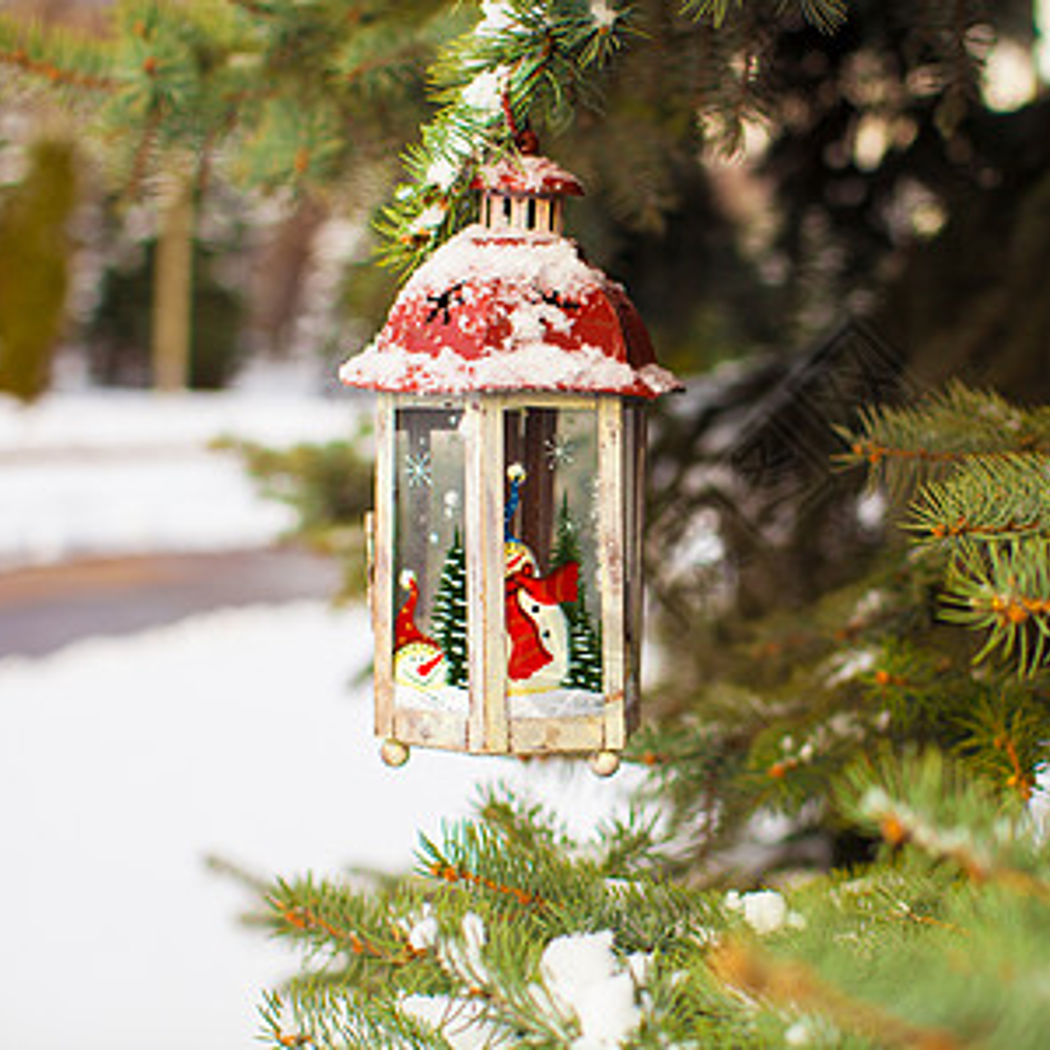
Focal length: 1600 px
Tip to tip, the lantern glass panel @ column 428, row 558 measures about 4.6 inches.
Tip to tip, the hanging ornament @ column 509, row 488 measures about 9.2 inches.
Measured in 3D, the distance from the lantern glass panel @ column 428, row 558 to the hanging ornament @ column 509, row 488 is 1.7 inches.
